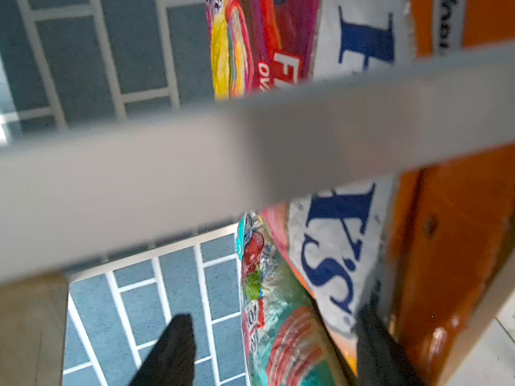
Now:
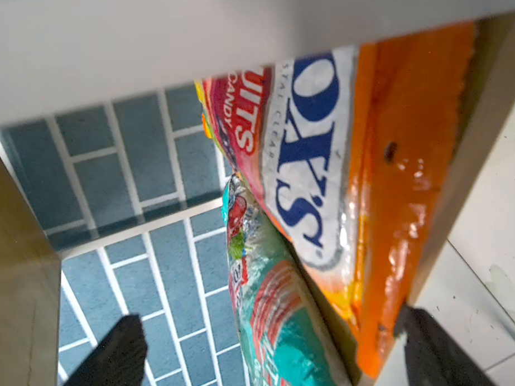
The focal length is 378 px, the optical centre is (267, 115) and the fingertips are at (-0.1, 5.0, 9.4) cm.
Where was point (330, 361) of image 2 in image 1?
out of view
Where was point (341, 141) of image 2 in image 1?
[382, 206]
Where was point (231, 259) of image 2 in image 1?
[245, 297]
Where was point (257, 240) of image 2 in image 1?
[275, 281]
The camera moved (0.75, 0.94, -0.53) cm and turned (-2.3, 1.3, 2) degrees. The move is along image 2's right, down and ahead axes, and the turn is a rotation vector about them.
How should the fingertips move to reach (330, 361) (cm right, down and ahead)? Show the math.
Same point in image 1: out of view, so can't triangulate
Estimated depth ≈ 15.3 cm
Right of the camera ≈ 2.5 cm
Down from the camera ≈ 9.3 cm
Offset = (right, down, depth) - fingertips = (2.5, 9.3, 15.3) - (-0.1, 5.0, 9.4) = (2.6, 4.3, 5.9) cm
Between the fingers? no
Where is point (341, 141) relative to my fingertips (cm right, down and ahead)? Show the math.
Same point in image 1: (382, 206)
Lens distortion: small, but non-square pixels can throw off triangulation
Estimated depth ≈ 9.6 cm
Right of the camera = (x - centre x) × depth / focal length = (341 - 267) × 9.6 / 378 = 1.9 cm
Down from the camera = (y - centre y) × depth / focal length = (141 - 115) × 9.6 / 378 = 0.7 cm
Offset = (right, down, depth) - fingertips = (1.9, 0.7, 9.6) - (-0.1, 5.0, 9.4) = (2.0, -4.3, 0.2) cm
Between the fingers? no
